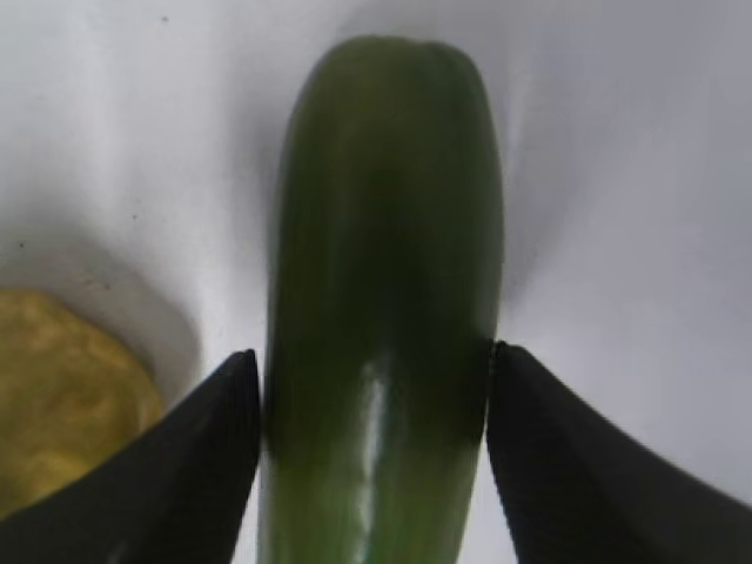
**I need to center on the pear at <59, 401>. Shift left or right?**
left

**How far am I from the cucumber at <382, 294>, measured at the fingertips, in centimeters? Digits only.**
3.0

